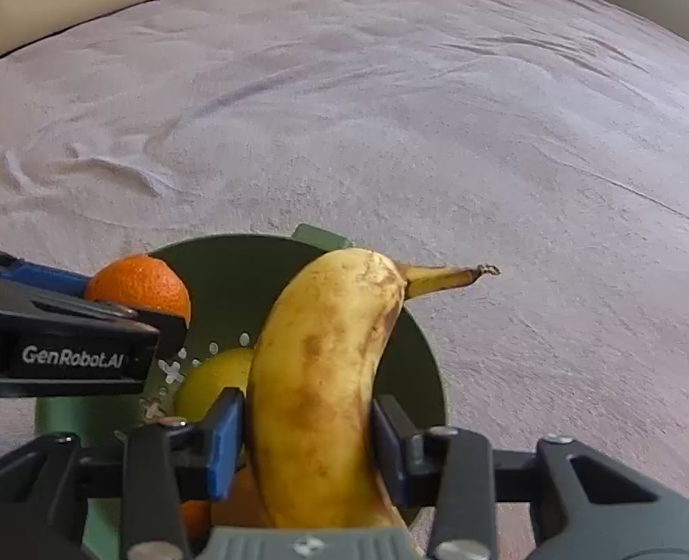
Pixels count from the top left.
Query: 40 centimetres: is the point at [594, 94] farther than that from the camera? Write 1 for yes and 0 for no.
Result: 1
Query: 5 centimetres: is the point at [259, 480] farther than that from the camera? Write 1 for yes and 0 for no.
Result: 1
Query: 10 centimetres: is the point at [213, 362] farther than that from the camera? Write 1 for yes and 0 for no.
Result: 1
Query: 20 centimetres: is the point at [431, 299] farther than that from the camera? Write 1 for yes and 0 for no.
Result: 1
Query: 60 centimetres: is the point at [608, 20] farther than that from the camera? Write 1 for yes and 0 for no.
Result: 1
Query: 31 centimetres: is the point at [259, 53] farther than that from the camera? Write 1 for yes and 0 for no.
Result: 1
